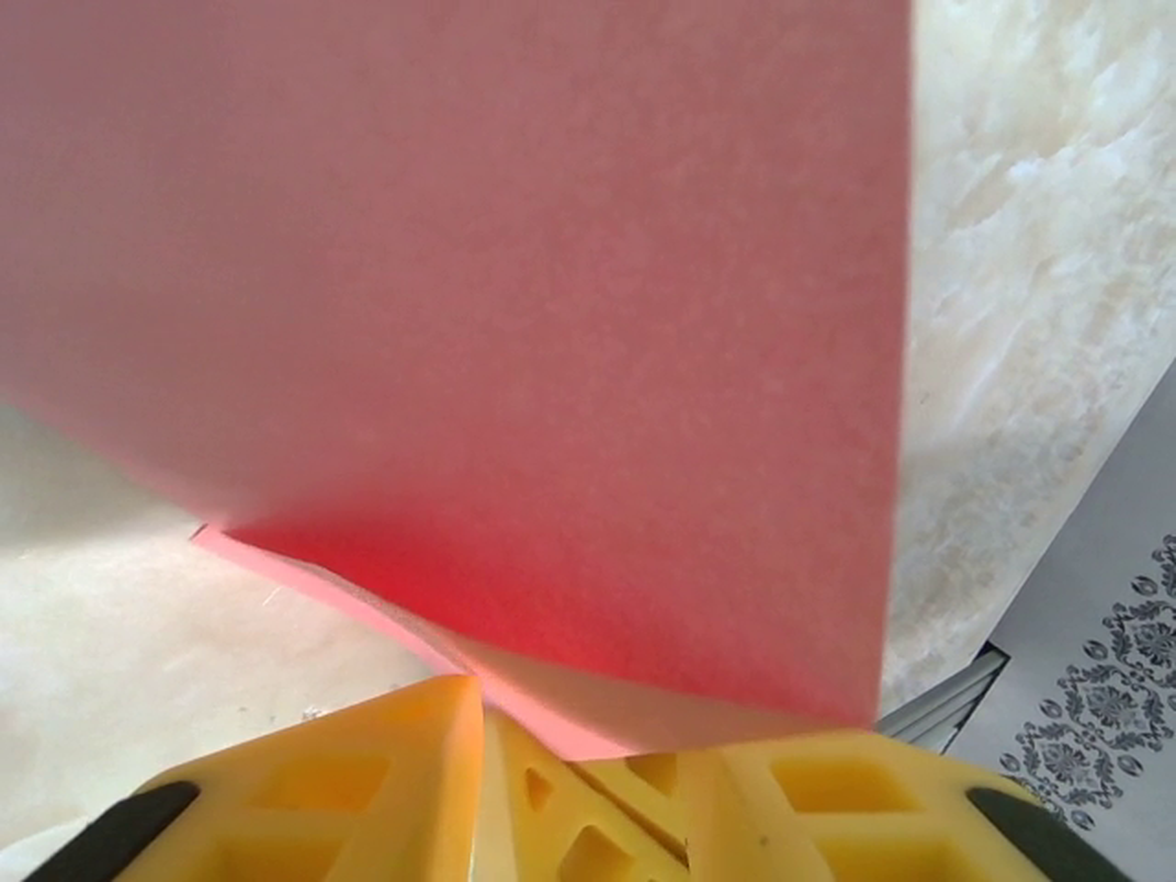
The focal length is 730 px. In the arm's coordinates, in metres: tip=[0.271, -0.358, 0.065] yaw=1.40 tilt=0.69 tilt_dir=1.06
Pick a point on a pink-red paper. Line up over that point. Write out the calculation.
Pink-red paper: pixel (386, 210)
Going straight down, the gripper lands at: (407, 505)
Offset right in the picture ≈ -0.001 m
Offset up in the picture ≈ 0.056 m
Picture right, in the arm's axes = (cos(yaw), sin(yaw)) = (cos(1.40), sin(1.40)) = (0.170, 0.985)
Picture up, in the arm's axes = (-sin(yaw), cos(yaw)) = (-0.985, 0.170)
Move = offset right × picture right + offset up × picture up = -0.001 × (0.170, 0.985) + 0.056 × (-0.985, 0.170) = (-0.055, 0.009) m
Target = tip + move = (0.271, -0.358) + (-0.055, 0.009) = (0.216, -0.349) m
Length of the move = √((-0.055)² + 0.009²) = 0.056 m
Lined up already (within 0.02 m)? 0.056 ≥ 0.02, so no
